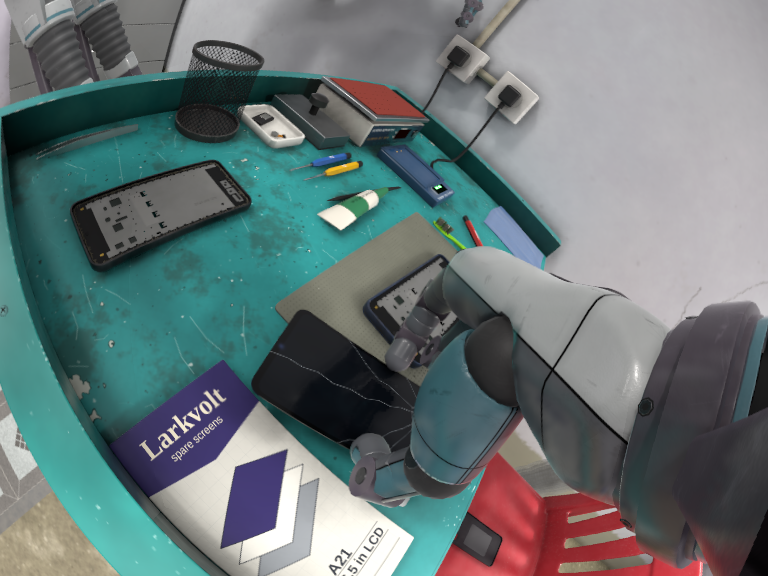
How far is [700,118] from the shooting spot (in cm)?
37.1

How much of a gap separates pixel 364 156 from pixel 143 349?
402 millimetres

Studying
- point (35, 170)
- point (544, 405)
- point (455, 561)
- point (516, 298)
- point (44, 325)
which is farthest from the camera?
point (455, 561)

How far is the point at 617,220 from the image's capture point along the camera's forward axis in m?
0.576

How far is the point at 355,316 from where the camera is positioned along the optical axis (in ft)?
0.904

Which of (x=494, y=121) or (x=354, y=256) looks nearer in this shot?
(x=354, y=256)

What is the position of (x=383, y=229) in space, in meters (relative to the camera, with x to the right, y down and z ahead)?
(-0.001, -0.069, 0.376)

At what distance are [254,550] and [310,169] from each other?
1.237ft

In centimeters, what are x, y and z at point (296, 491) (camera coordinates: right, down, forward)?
(-5.2, 12.1, 16.2)

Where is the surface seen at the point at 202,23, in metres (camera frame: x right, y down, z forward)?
(-0.758, -1.104, 0.880)

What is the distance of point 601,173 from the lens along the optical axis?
555mm

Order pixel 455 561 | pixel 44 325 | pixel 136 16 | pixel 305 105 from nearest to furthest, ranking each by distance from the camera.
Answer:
pixel 44 325, pixel 305 105, pixel 455 561, pixel 136 16

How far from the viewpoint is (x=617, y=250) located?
1.972 feet

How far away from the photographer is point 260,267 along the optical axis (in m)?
0.252

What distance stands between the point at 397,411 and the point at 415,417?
10.5 cm

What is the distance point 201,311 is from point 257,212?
120mm

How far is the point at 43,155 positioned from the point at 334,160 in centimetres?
34.9

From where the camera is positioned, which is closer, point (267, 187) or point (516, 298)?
point (516, 298)

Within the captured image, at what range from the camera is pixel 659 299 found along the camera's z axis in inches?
22.81

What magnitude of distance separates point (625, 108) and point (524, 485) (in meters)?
0.881

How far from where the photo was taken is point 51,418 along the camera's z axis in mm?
81

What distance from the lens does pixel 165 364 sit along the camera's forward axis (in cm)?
16.8

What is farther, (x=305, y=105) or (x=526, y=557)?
(x=526, y=557)
